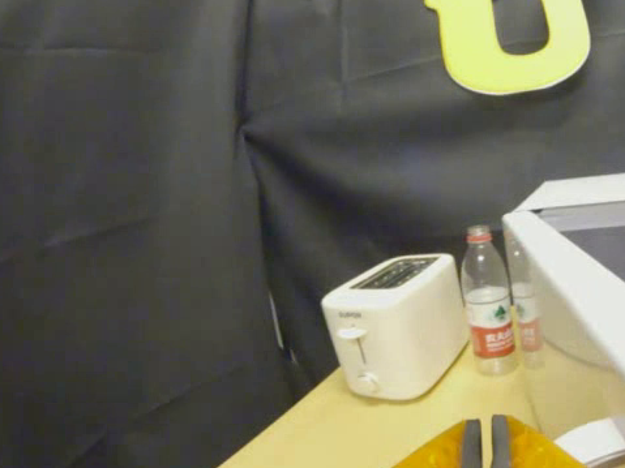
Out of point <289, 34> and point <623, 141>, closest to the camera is point <623, 141>.
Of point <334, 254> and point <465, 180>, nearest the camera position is point <465, 180>.
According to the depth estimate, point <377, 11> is 82 cm from the camera.
